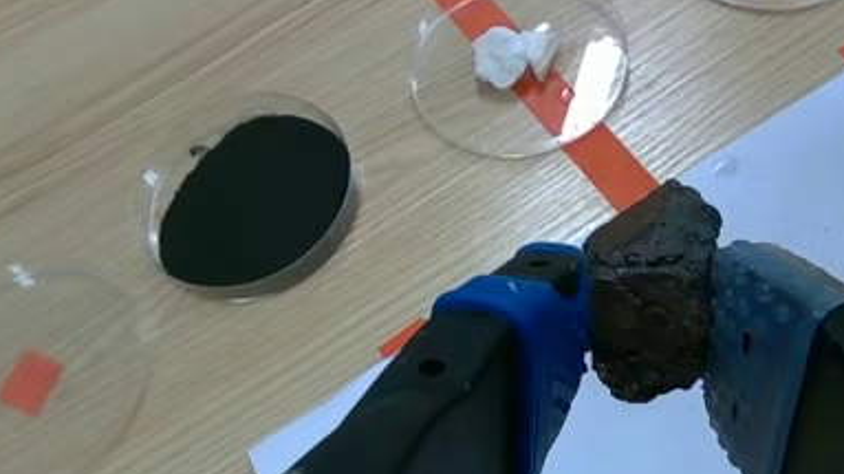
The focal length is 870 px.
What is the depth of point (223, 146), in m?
0.35
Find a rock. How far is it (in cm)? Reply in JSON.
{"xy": [653, 256], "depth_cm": 14.1}
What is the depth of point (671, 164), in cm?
33.4
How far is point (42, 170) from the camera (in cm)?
36.0
